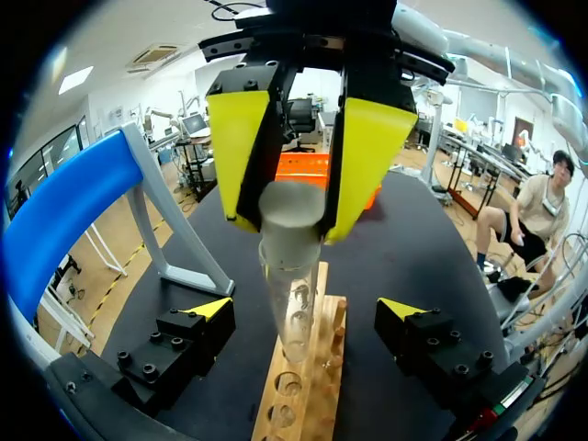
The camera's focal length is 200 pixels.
Depth comparison of the spot at pixel (440, 107) and the spot at pixel (145, 157): the farther is the spot at pixel (440, 107).
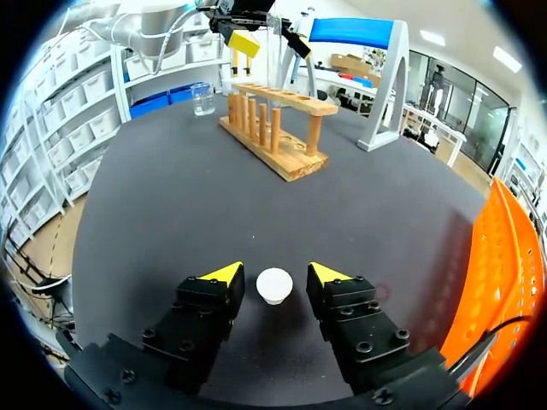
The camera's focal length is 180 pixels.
Depth comparison of the small white stopper @ (274, 284) and the spot at pixel (203, 211): the farther is the spot at pixel (203, 211).
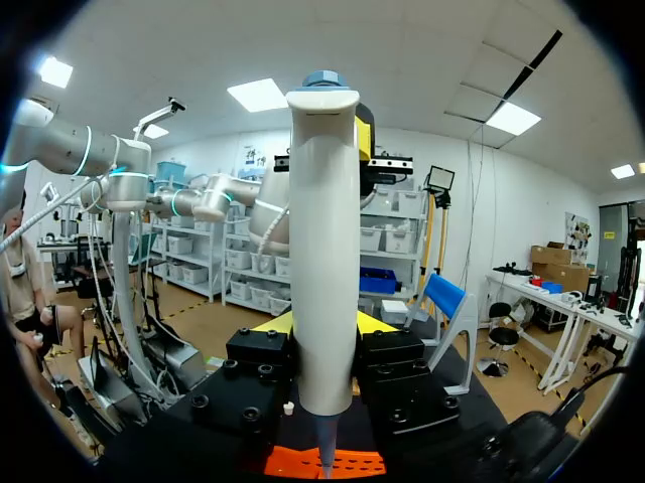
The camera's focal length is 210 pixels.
Depth comparison of the spot at pixel (251, 251) and the spot at pixel (249, 65): the farther is the spot at pixel (251, 251).
